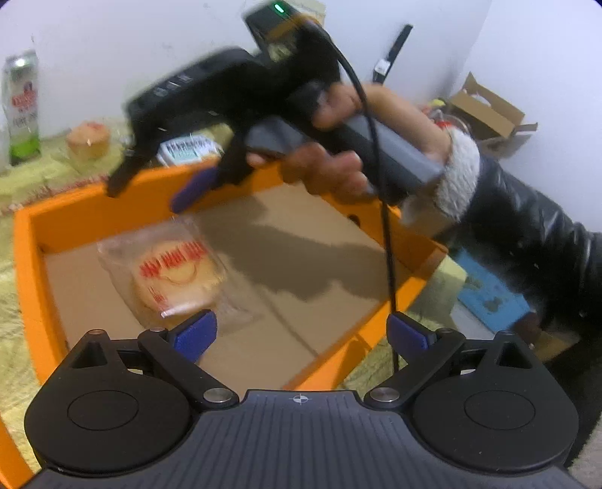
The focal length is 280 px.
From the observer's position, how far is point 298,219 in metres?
0.34

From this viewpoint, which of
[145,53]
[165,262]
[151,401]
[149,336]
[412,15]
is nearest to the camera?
[151,401]

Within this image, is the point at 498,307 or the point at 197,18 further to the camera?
the point at 498,307

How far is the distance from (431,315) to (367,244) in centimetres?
12.0

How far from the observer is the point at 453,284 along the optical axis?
0.36 metres

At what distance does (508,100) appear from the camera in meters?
1.26

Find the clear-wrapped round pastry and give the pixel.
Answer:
[176,278]

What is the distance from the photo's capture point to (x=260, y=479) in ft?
0.12

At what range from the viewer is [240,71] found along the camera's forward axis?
13.3 cm

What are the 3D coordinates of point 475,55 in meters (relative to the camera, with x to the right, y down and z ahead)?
(1.136, -1.249, 1.265)

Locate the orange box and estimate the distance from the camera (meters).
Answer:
(331, 240), 0.334 meters

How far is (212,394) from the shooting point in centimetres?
6.1

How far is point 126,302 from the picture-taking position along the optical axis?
0.622 feet

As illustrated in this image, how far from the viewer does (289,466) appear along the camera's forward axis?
1.57 inches

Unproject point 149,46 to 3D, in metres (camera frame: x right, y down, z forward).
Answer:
(-0.263, -0.347, 0.343)

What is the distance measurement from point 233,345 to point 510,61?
2.10 m

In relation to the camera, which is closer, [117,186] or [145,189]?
[117,186]

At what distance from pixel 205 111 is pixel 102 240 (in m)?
0.17

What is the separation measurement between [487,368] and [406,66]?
1221 millimetres
